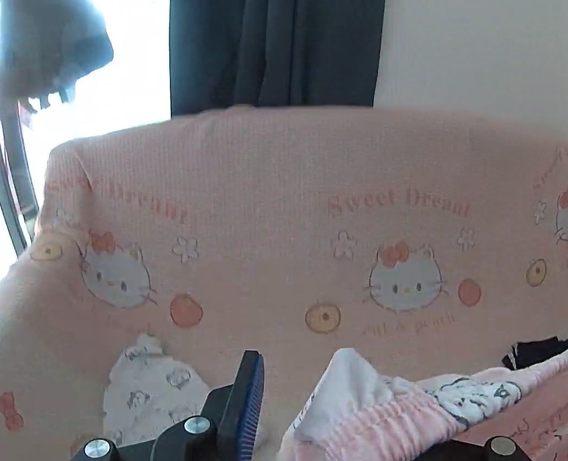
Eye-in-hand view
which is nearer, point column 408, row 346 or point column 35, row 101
point column 408, row 346

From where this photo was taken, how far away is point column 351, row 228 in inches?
26.4

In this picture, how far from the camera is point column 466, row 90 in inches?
27.2

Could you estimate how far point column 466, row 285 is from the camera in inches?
27.4

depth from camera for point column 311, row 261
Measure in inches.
26.2

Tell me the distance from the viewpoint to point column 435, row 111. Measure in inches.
27.1

